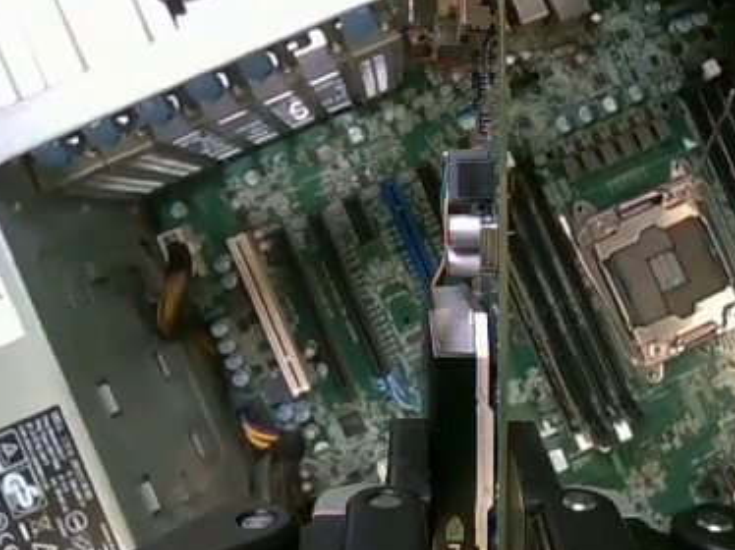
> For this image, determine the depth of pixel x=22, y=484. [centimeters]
27.0 centimeters
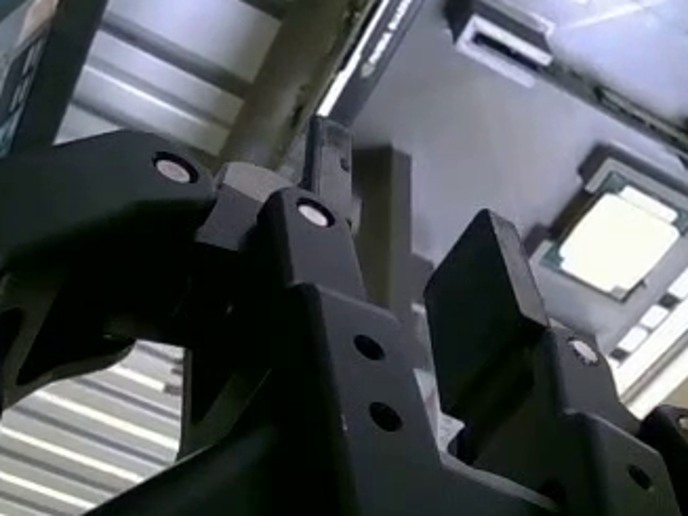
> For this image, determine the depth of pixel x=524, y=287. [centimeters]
13.3 centimeters
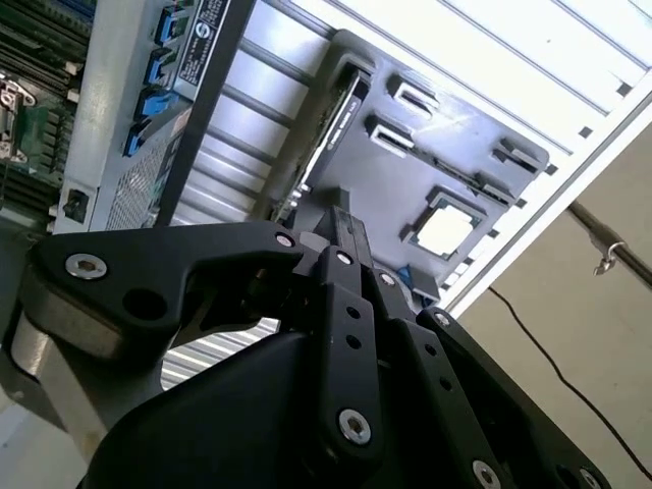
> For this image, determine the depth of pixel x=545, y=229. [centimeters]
138.4 centimeters
